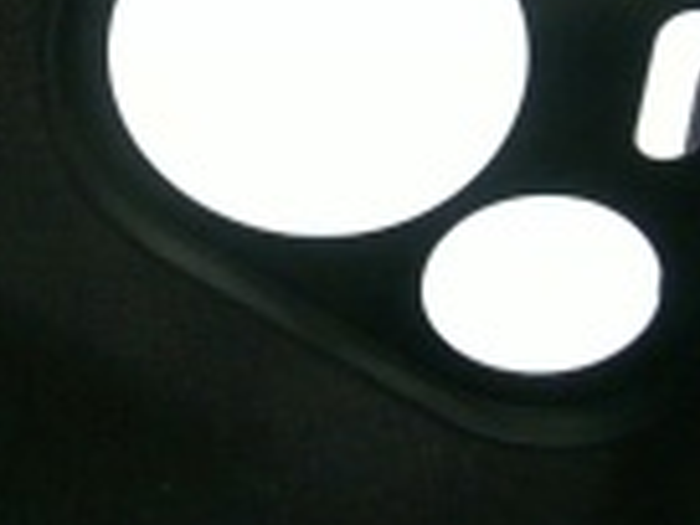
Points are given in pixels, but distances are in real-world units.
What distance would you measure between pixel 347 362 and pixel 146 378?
0.01m

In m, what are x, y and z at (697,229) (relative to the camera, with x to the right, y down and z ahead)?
(0.023, -0.003, 0.082)

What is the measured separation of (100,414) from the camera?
8.3cm

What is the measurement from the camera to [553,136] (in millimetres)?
76

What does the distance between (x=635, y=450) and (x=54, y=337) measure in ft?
0.13

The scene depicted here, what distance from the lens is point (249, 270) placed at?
8.0 centimetres

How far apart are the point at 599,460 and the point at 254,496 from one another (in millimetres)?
25

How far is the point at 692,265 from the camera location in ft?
0.27

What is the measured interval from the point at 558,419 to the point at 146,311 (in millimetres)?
29

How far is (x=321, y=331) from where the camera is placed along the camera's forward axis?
0.268 ft

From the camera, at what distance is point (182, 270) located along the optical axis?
3.06 inches

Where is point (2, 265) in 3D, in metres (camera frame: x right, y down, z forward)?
(-0.024, 0.000, 0.075)

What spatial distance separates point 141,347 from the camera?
0.08 metres

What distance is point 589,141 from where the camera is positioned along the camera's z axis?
0.251 ft

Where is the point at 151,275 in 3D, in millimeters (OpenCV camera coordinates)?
(-14, 1, 77)

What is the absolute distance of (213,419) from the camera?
0.275 ft
